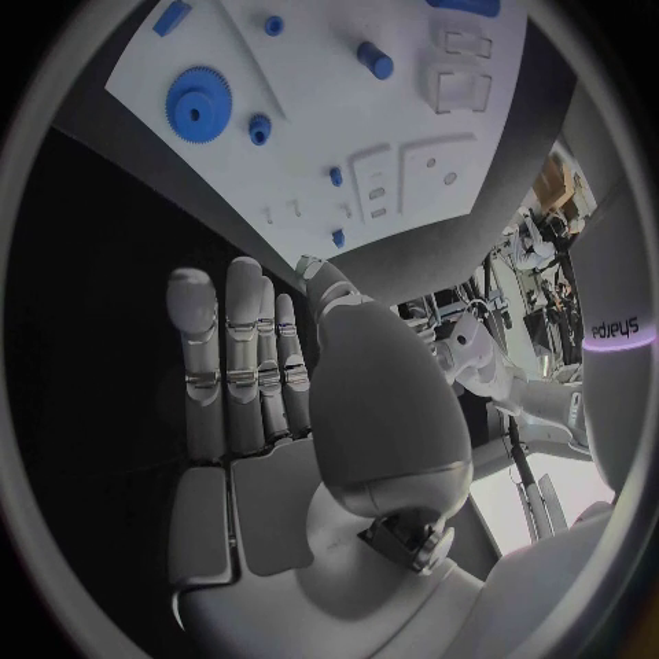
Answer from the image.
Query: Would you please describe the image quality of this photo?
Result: The photo has a strong fisheye distortion with dark edges, and it looks somewhat soft and grainy.
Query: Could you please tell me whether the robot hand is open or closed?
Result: Open, with fingers extended
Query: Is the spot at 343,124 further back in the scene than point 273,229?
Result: no
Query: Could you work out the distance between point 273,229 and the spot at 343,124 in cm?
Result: roughly 16.2 cm
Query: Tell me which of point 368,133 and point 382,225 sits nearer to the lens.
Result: point 368,133
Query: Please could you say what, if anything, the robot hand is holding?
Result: It isn't holding anything
